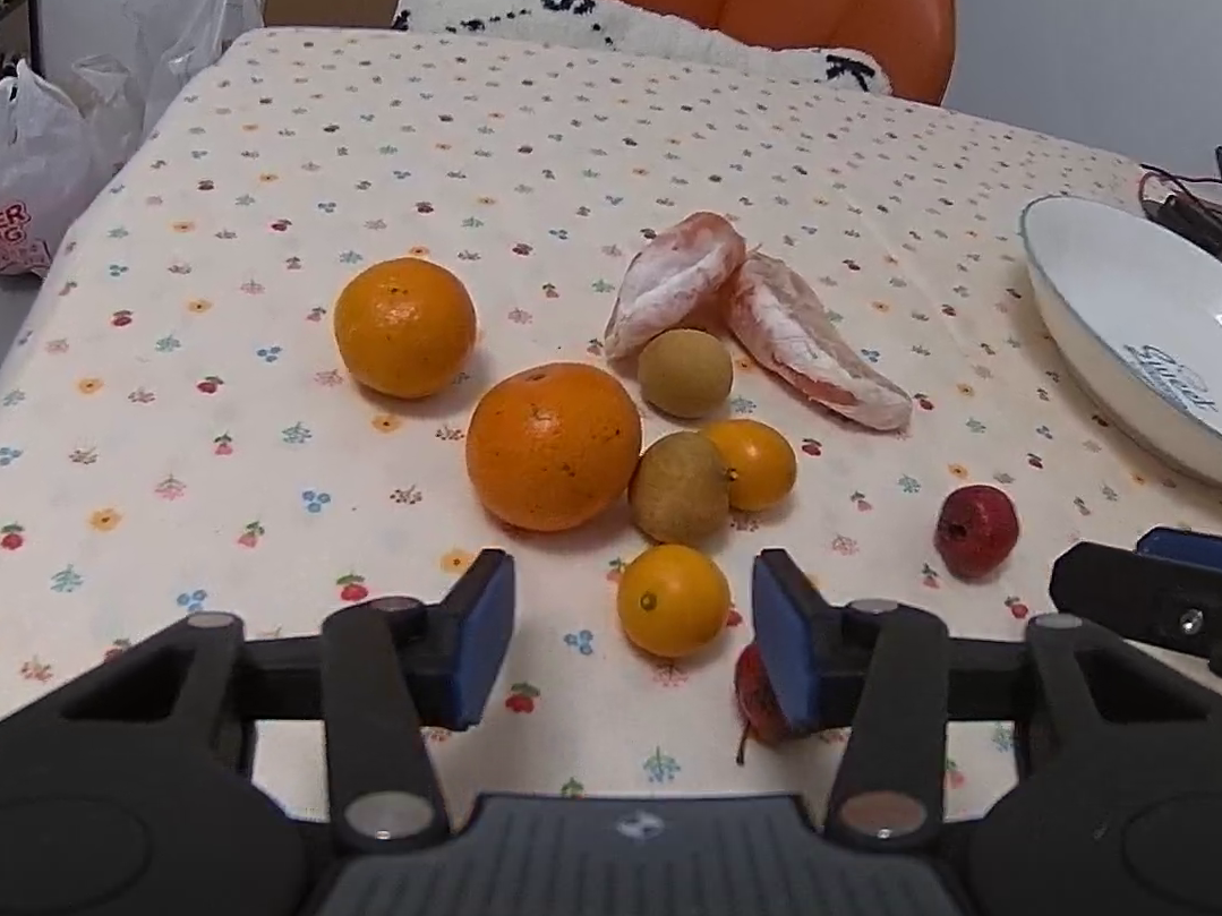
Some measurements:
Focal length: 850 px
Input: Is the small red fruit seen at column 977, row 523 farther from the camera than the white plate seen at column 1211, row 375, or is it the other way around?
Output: white plate
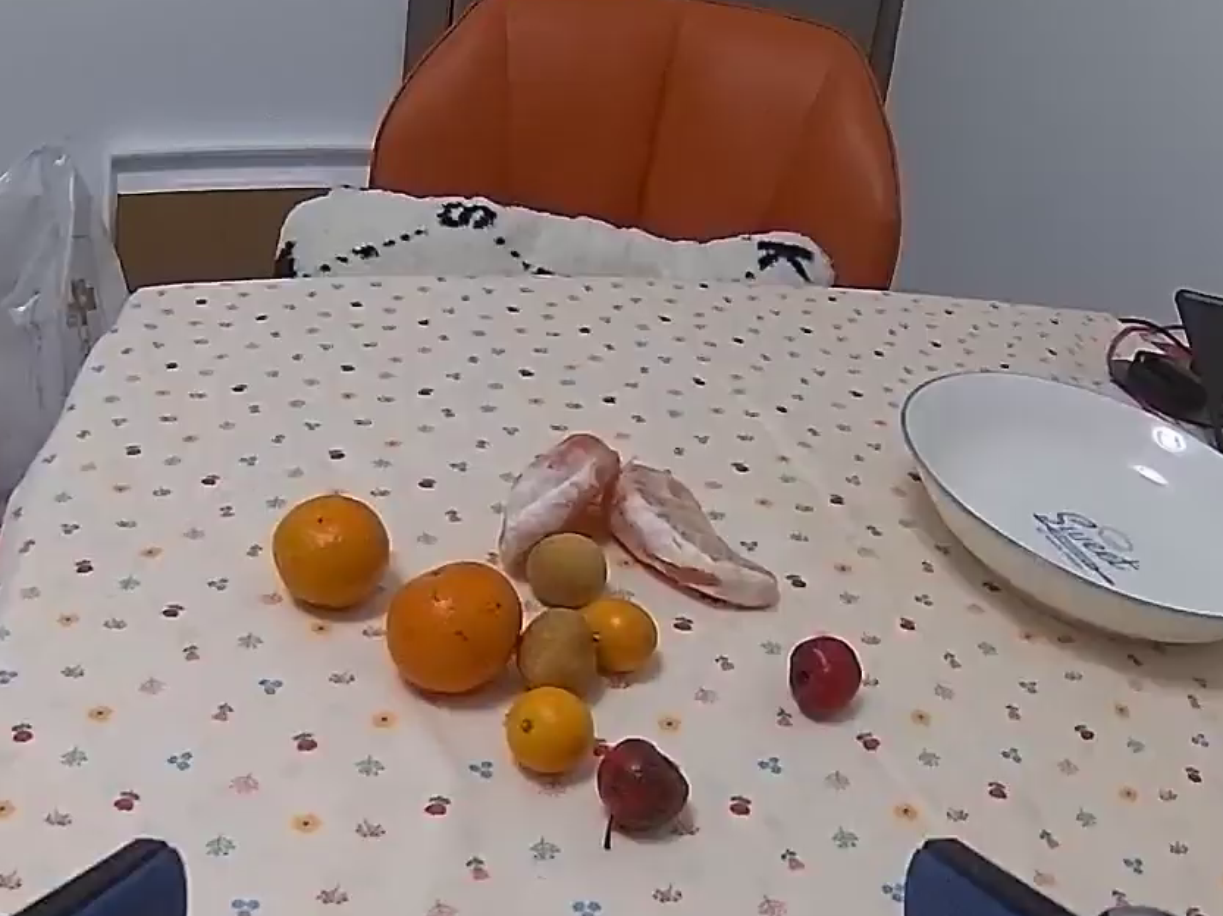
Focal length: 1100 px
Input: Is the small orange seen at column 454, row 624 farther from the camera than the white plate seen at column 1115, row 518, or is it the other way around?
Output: white plate
